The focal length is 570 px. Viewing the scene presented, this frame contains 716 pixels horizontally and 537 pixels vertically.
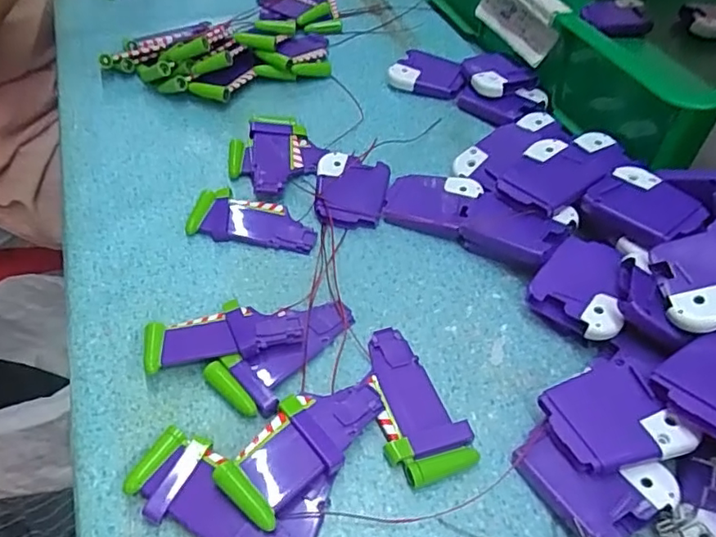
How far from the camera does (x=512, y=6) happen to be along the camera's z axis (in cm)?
48.3

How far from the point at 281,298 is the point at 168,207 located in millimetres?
121

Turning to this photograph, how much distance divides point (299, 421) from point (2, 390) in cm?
76.2

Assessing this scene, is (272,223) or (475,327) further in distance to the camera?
(272,223)

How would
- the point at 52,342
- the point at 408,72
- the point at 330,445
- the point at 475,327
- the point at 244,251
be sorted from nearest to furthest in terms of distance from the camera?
the point at 330,445, the point at 475,327, the point at 244,251, the point at 408,72, the point at 52,342

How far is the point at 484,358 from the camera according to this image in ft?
1.093

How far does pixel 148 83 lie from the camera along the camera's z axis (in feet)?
1.657

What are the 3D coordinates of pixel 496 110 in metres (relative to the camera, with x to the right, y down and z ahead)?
(0.110, -0.126, 0.468)

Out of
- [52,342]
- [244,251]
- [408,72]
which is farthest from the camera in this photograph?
[52,342]

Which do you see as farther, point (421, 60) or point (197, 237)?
point (421, 60)

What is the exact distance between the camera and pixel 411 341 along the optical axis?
0.341 m

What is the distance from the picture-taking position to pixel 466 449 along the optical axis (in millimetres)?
289

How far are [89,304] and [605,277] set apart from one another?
313 millimetres

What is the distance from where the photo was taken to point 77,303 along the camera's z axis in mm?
353

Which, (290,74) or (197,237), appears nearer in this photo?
(197,237)

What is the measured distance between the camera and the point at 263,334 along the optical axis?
0.321m

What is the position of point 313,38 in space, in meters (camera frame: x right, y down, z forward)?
(-0.043, -0.222, 0.556)

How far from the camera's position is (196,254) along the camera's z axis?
1.253 ft

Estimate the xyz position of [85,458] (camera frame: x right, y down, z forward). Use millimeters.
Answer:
(-142, 99, 288)

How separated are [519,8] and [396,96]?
0.382 ft

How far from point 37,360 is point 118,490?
2.401 ft

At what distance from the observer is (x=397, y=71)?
1.644 feet
